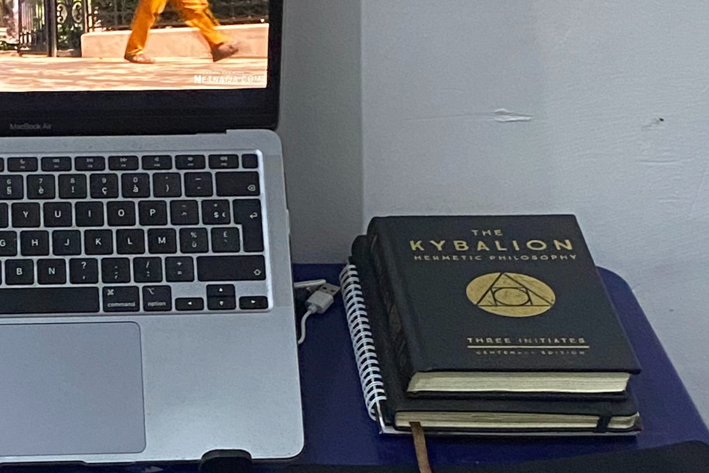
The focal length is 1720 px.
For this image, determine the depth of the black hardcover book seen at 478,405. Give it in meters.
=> 1.012
